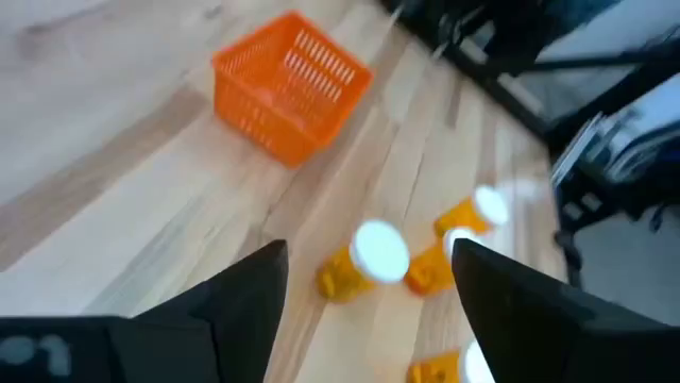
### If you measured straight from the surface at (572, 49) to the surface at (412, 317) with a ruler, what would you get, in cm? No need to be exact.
approximately 62 cm

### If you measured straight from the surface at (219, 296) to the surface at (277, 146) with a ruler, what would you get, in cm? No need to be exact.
approximately 25 cm

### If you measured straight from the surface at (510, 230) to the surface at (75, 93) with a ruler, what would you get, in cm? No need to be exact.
approximately 50 cm

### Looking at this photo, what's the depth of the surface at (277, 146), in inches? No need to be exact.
approximately 12 in

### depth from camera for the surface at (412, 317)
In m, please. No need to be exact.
approximately 0.31 m

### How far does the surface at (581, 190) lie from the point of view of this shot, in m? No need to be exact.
approximately 0.78 m

